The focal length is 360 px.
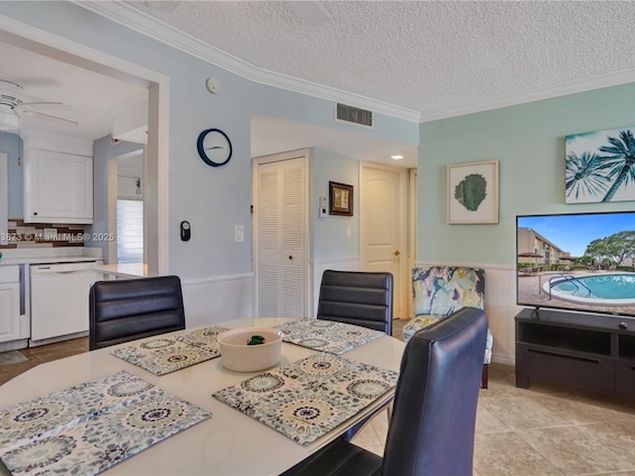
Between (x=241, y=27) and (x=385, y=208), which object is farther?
(x=385, y=208)

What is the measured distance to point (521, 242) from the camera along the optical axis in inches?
110

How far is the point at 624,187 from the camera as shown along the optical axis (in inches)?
101

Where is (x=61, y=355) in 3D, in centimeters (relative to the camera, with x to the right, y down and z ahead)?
(-244, 112, 352)

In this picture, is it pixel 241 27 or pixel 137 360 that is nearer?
pixel 137 360

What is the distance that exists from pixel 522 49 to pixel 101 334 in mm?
2856

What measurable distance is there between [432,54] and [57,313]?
4292 millimetres

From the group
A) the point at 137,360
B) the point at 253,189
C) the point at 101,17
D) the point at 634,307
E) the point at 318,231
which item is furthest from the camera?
the point at 253,189

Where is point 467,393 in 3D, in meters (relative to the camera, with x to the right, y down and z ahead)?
(0.34, 0.36, 0.81)

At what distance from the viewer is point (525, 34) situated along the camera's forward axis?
2103 mm

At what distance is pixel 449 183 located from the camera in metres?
3.42

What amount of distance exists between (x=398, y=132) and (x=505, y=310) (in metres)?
1.92

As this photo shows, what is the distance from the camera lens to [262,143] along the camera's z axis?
3653 millimetres

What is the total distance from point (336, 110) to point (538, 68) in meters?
1.54

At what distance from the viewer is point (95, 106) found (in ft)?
10.8

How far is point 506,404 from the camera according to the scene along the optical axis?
239 cm

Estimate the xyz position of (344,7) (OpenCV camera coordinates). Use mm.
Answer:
(143, -1211, 1887)

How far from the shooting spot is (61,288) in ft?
12.8

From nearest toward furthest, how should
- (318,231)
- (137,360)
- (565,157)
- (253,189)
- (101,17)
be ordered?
1. (137,360)
2. (101,17)
3. (565,157)
4. (318,231)
5. (253,189)

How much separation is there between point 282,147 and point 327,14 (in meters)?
2.13

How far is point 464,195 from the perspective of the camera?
3322 mm

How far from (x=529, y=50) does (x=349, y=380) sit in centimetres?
243

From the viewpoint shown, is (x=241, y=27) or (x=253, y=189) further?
(x=253, y=189)
